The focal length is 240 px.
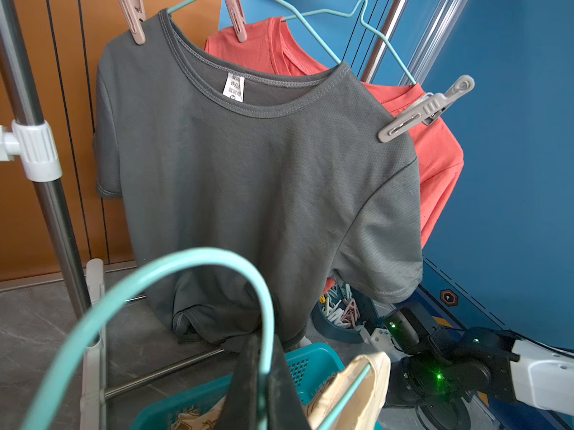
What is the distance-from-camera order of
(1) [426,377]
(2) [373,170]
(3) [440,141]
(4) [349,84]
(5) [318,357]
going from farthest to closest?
(5) [318,357] > (1) [426,377] > (3) [440,141] > (2) [373,170] > (4) [349,84]

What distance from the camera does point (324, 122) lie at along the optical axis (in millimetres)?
258

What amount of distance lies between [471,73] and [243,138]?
672mm

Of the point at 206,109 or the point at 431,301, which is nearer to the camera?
the point at 206,109

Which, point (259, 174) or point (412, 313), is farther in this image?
point (412, 313)

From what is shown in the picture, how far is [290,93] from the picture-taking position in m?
0.26

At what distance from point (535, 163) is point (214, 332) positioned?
770 mm

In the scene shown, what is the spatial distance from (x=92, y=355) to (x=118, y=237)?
251 mm

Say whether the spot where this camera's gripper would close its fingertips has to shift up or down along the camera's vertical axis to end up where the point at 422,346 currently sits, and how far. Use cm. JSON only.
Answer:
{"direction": "down", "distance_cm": 14.7}

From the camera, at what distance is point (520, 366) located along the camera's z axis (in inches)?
12.74

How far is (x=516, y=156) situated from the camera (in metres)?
0.60

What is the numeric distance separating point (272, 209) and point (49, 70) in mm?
387

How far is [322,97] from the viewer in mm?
247

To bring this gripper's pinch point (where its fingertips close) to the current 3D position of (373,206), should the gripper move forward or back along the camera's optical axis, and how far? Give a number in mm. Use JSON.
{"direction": "forward", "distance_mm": 182}

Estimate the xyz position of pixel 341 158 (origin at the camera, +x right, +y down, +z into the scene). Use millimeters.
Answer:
(58, -58, 269)

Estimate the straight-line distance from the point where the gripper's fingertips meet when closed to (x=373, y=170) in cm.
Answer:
22.0

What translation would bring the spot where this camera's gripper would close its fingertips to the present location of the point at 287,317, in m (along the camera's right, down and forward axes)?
(0.009, 0.100, 0.283)

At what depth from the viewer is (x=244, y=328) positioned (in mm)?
510

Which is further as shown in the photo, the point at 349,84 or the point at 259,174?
the point at 259,174

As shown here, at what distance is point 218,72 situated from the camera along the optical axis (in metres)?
0.27

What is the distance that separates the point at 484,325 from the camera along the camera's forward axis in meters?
0.68

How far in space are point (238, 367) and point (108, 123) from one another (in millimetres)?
365

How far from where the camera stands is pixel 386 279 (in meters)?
0.31

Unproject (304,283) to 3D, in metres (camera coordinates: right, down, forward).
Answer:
(0.021, 0.090, 0.342)

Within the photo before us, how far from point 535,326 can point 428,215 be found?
0.49m

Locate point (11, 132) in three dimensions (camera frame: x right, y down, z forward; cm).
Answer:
(-23.6, -6.6, 18.1)

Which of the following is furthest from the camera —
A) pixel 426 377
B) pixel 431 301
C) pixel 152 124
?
pixel 431 301
